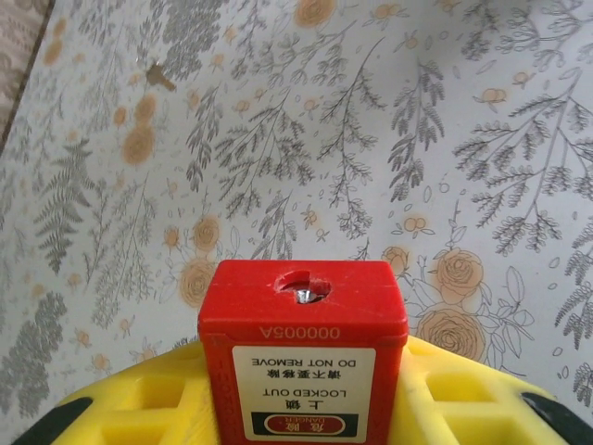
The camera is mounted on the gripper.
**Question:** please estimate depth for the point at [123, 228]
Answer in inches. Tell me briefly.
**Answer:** Close to 14.0 in.

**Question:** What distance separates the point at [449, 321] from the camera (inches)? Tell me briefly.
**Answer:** Its depth is about 8.5 in.

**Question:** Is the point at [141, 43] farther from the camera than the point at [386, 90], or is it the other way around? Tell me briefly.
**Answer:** Probably the point at [141, 43].

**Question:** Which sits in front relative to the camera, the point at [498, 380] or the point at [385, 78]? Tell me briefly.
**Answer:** Should be the point at [498, 380].

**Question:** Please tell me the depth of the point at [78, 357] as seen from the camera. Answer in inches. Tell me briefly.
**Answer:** It's roughly 13.4 in from the lens.

